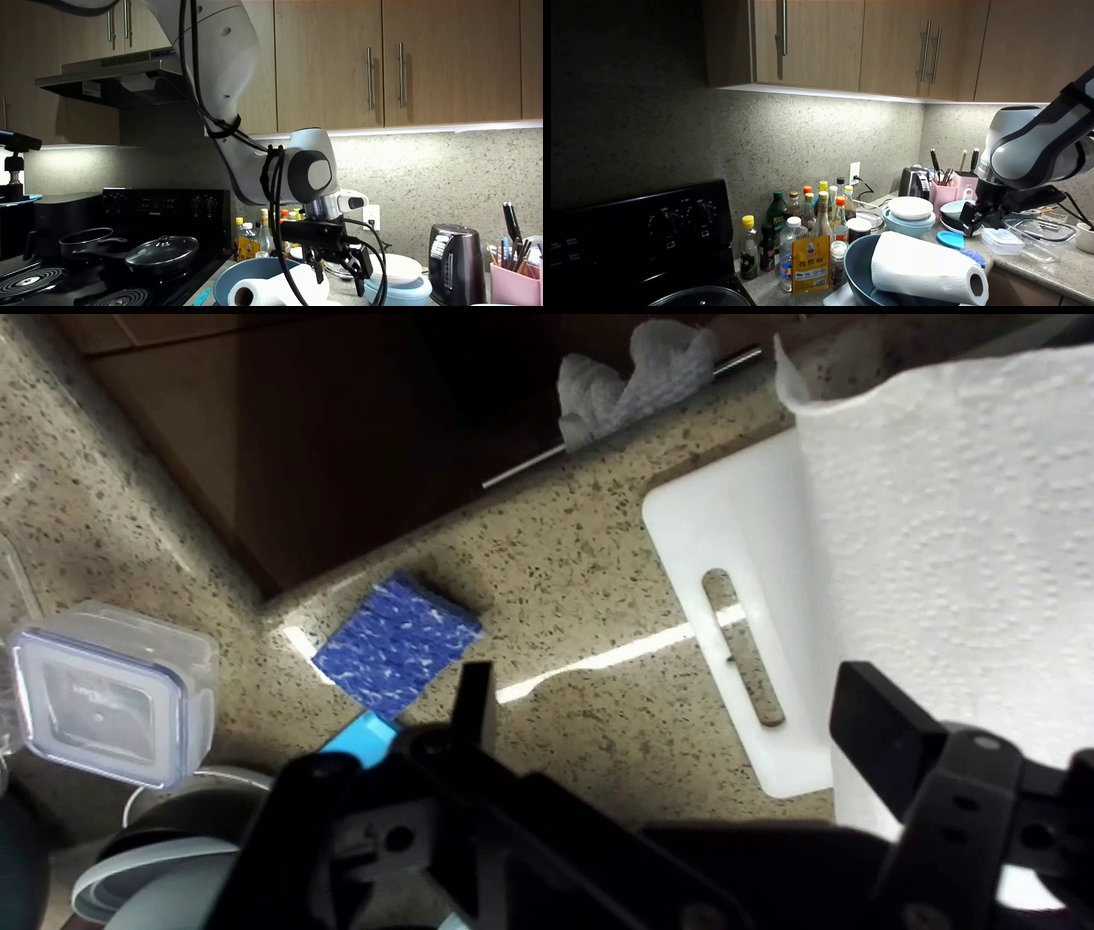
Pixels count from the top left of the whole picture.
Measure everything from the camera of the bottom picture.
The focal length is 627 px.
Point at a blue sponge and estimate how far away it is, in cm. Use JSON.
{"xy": [396, 646], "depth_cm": 39.6}
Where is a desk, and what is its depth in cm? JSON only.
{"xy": [590, 742], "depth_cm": 44.8}
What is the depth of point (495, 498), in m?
0.37
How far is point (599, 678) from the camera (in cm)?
42.1
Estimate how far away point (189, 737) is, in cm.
40.9
